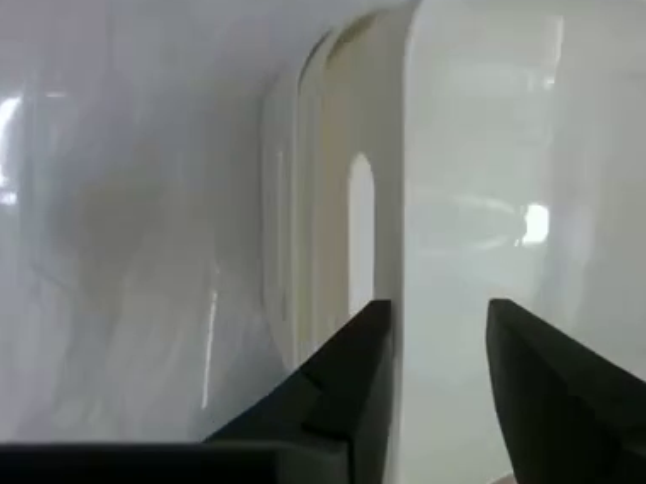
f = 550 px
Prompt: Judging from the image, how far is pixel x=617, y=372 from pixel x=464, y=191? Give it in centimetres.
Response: About 19.3 cm, straight-line.

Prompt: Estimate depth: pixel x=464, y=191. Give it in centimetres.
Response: About 25.5 cm.

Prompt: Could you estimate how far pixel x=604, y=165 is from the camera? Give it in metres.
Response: Around 0.241 m.

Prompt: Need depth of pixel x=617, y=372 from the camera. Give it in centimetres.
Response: About 6.9 cm.

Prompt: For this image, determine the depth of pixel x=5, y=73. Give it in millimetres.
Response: I'd say 212 mm.

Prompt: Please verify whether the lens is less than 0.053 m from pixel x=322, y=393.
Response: no

